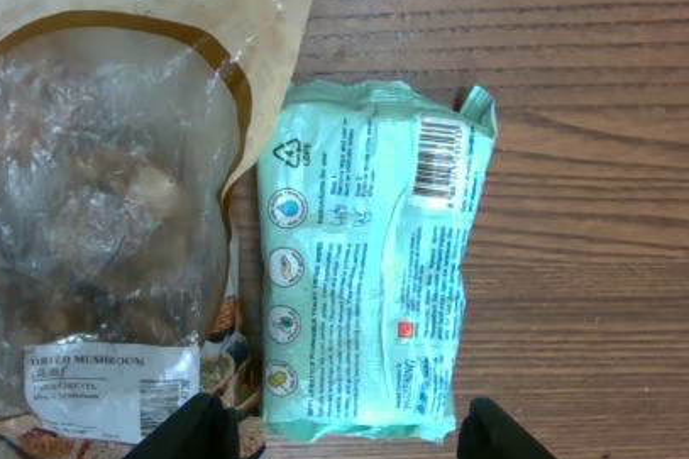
Q: how far are the fingertips from the Pantree pouch at (48, 61)? Tell me briefly.
Answer: approx 4.7in
How far forward until the jaws are level with the teal packet at (371, 166)? Tell me briefly.
Answer: 3.8in forward.
how far left right up down to get on the teal packet at (371, 166)
Answer in a sentence.
Answer: It needs 0.4in to the right and 0.5in up.
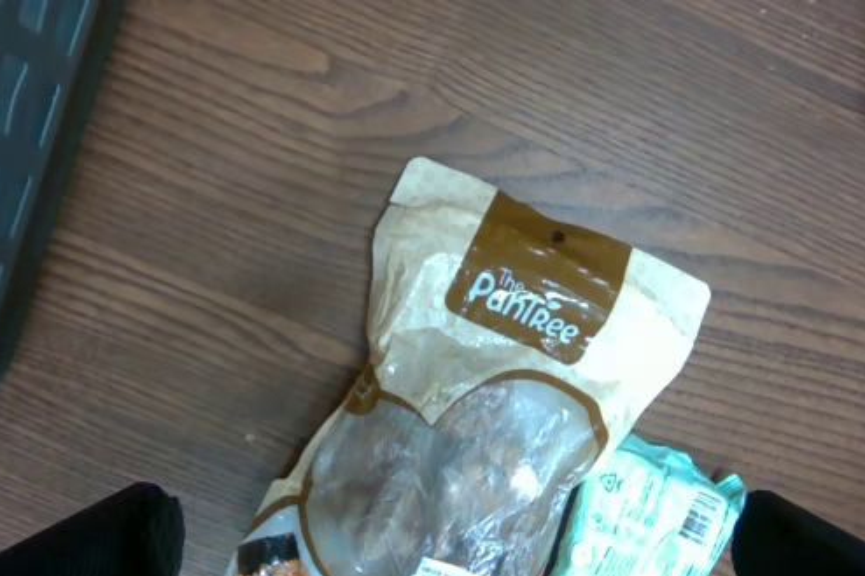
Q: how far are the fingertips from the teal packet at (652, 519)? Tell me briefly.
Answer: approx 8.2in
How far forward until the jaws are level with the brown Pantree snack pouch at (531, 321)? Tell me briefly.
Answer: 6.1in forward.
